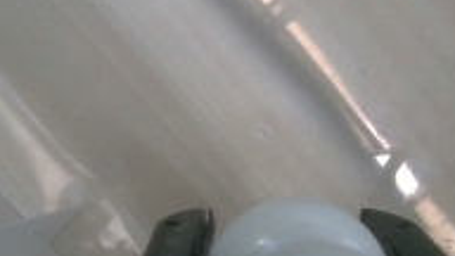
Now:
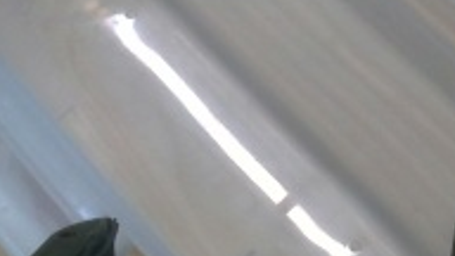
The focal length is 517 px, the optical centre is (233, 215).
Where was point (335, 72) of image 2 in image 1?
out of view
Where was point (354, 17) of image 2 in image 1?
out of view
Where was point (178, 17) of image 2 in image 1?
out of view
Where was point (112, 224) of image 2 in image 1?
on the gripper
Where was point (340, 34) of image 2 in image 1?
out of view
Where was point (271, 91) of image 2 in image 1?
out of view
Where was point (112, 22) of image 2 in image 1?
out of view
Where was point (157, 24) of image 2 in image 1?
out of view
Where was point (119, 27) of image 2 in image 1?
out of view
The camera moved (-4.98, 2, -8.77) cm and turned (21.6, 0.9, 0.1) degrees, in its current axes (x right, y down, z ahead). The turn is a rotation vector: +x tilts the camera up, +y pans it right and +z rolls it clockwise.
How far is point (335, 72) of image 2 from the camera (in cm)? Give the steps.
Same point in image 1: out of view, so can't triangulate
Depth by eye ~ 26.0 cm
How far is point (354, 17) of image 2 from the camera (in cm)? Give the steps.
Same point in image 1: out of view, so can't triangulate
Depth by eye ~ 26.8 cm
